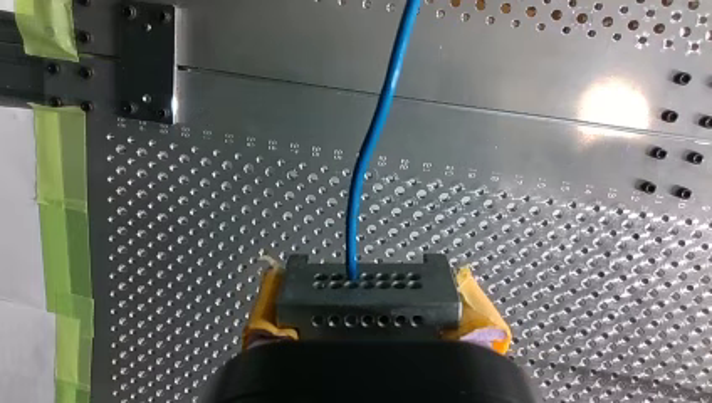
1. What's the distance to pixel column 647, row 286 from the camera position? Round it.
0.46 meters
2. is pixel column 539, row 37 more distant from the lens than pixel column 214, row 301
(yes/no)
no
3. Find the distance between pixel column 469, row 36 and pixel column 497, row 222. Round it.
0.16 meters
4. Is it the case that pixel column 625, row 101 lies farther from the camera than pixel column 101, row 232? (yes/no)
no
